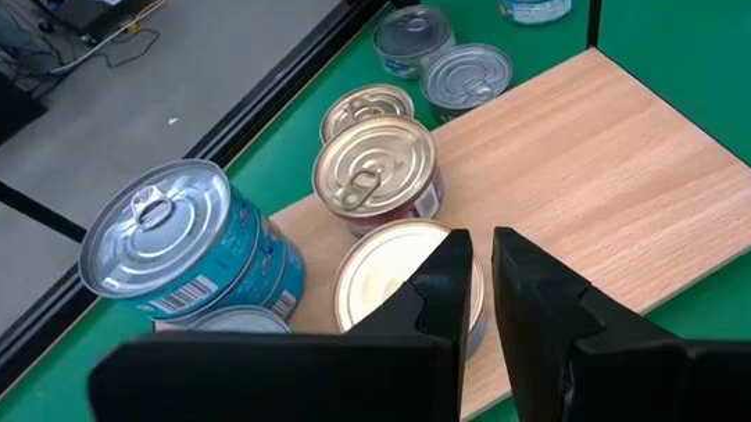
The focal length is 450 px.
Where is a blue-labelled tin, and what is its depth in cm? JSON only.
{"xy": [183, 253], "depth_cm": 22.2}
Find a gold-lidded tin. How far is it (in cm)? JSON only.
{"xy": [375, 100], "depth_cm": 40.9}
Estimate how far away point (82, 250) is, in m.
0.234
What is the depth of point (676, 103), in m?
0.385
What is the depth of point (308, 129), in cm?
46.4
